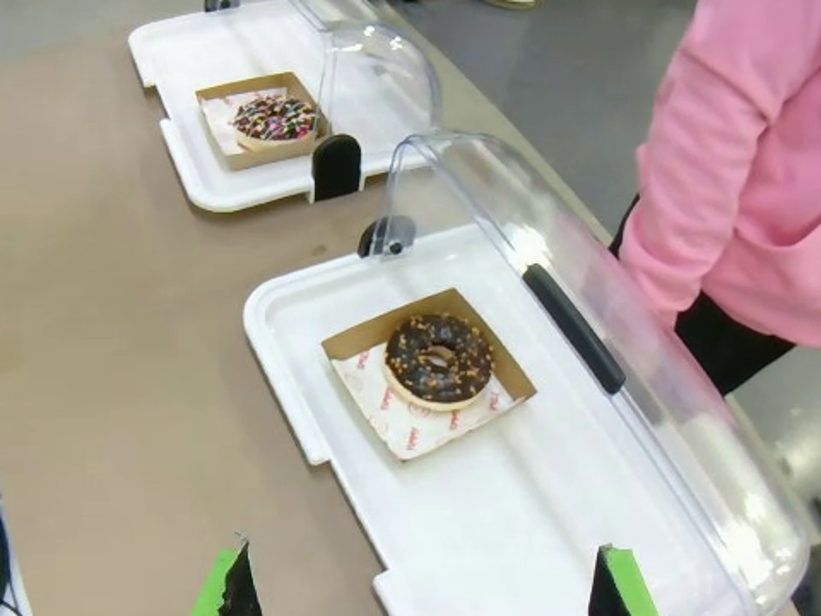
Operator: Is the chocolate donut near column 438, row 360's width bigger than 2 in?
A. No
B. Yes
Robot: B
